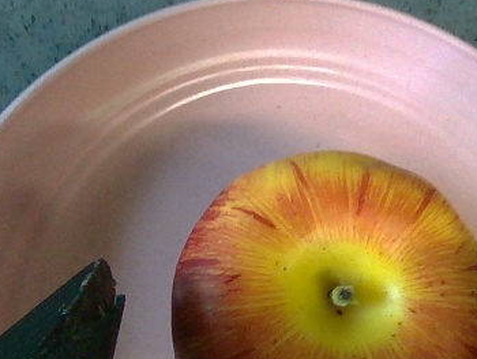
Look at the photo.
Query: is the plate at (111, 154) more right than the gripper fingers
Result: no
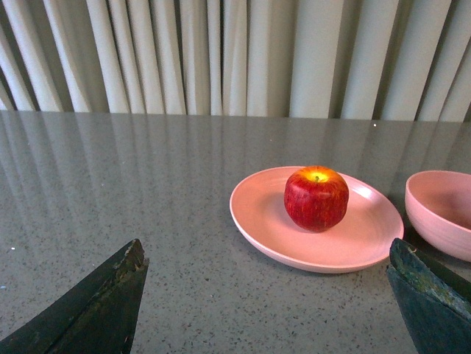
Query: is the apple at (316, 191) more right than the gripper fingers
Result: yes
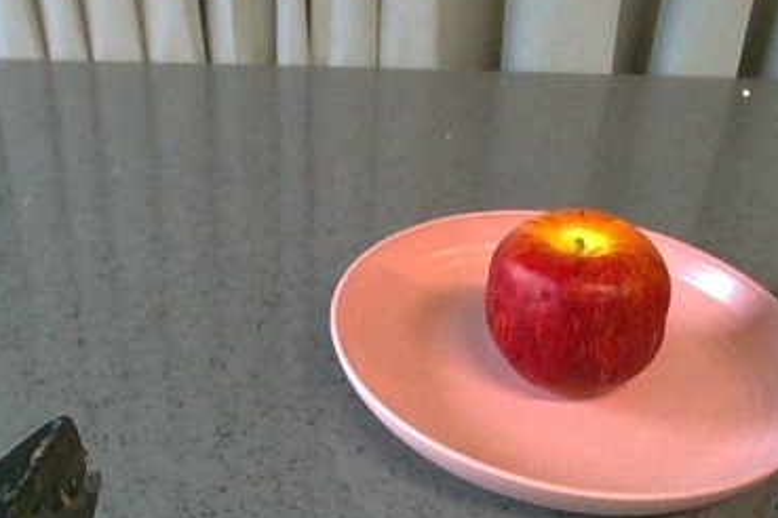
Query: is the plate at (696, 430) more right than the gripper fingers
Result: yes
